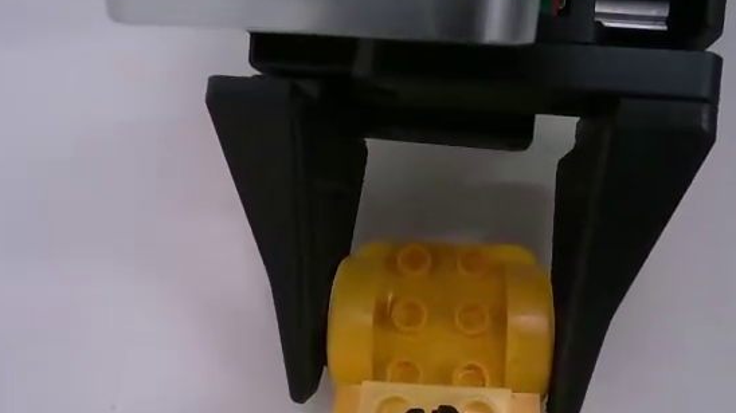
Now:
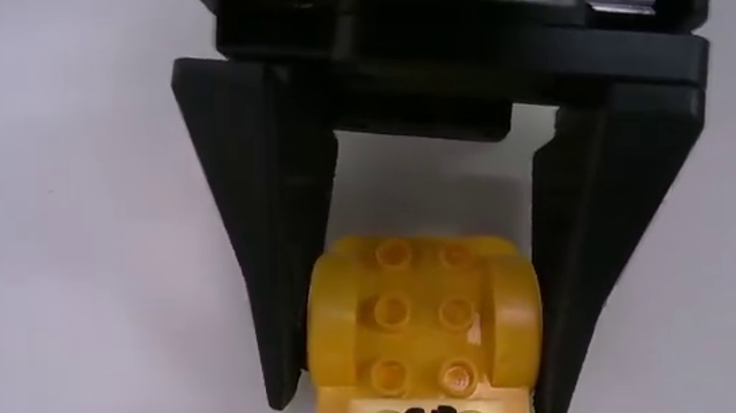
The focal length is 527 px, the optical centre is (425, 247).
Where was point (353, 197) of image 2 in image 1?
[385, 201]
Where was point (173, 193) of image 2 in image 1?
[225, 194]
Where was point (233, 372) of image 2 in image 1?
[266, 356]
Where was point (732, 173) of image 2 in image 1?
out of view
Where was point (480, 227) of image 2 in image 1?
[503, 231]
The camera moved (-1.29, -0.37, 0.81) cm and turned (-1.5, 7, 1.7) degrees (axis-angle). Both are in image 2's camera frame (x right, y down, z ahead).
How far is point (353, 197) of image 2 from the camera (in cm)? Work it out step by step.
Same point in image 1: (385, 201)
Lens distortion: small
With the camera's turn undone = (385, 201) rotated by (1.5, -7, -1.7) degrees = (318, 188)
Parallax in x = 318 − 353 = -35 px
Pixels from centre = 318 − 425 = -107 px
Depth = (focal length × move right − pixels from centre × move ahead) ÷ parallax = (527 × (-1.29) − (-107) × 0.81) ÷ (-35) = (-679.83 − (-86.67)) ÷ (-35) = -593.16 ÷ (-35) = 16.9 cm
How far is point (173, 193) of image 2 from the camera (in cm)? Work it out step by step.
Same point in image 1: (225, 194)
Lens distortion: small
With the camera's turn undone = (225, 194) rotated by (1.5, -7, -1.7) degrees = (145, 184)
Parallax in x = 145 − 173 = -28 px
Pixels from centre = 145 − 425 = -280 px
Depth = (focal length × move right − pixels from centre × move ahead) ÷ parallax = (527 × (-1.29) − (-280) × 0.81) ÷ (-28) = (-679.83 − (-226.8)) ÷ (-28) = -453.03 ÷ (-28) = 16.2 cm
